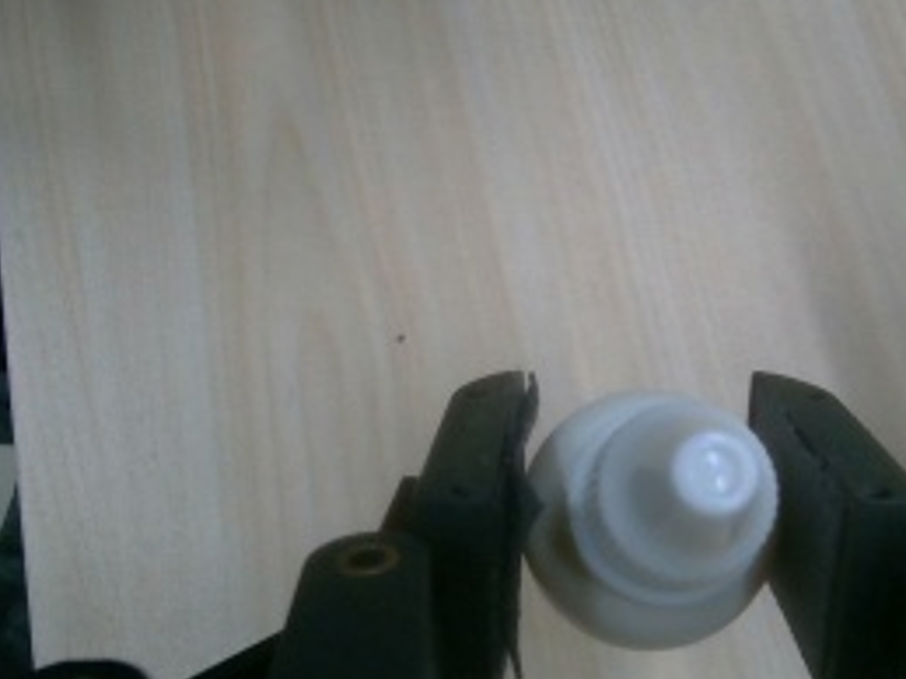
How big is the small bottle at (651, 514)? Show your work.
True span ≈ 2.9 cm
Endpoints: (645, 646), (657, 395)
Span in pixels = √((657 − 645)² + (646 − 395)²) = 251 px
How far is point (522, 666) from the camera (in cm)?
15.5
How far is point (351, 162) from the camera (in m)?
0.179
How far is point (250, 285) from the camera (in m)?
0.171
